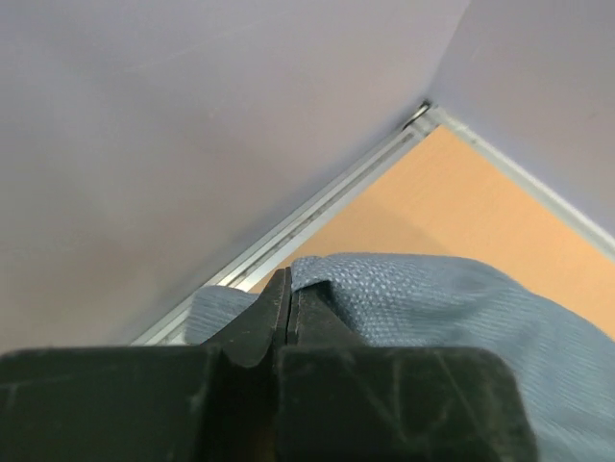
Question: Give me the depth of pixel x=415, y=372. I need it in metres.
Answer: About 0.032m

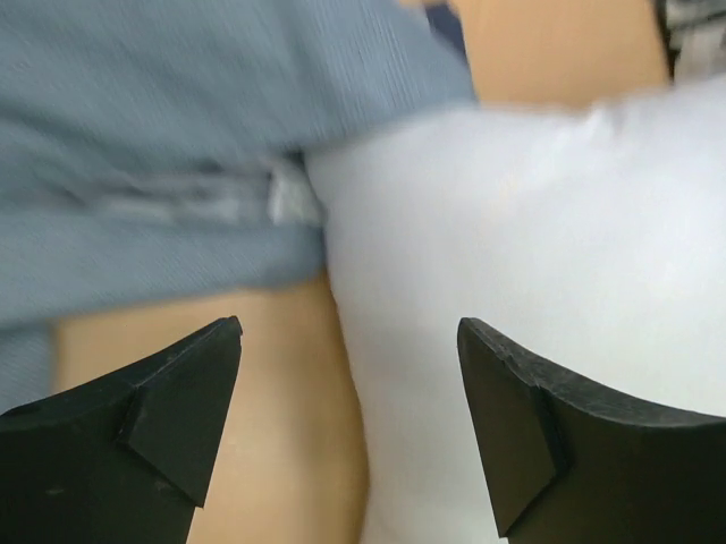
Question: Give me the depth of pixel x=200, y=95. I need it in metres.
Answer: About 0.185m

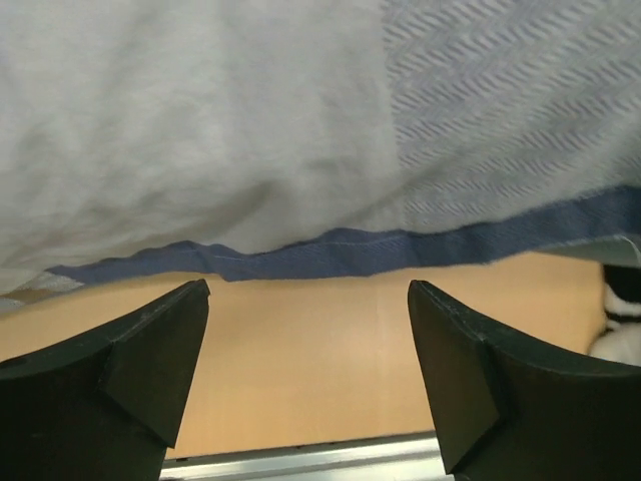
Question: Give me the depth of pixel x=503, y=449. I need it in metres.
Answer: About 0.076m

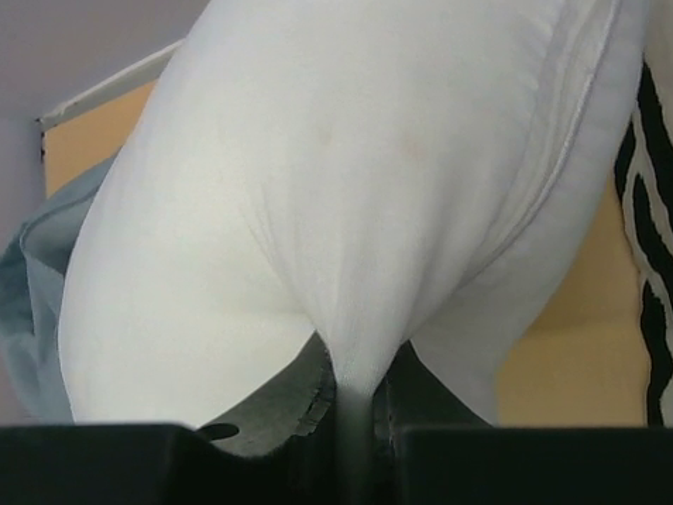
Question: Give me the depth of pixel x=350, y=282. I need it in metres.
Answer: About 0.120m

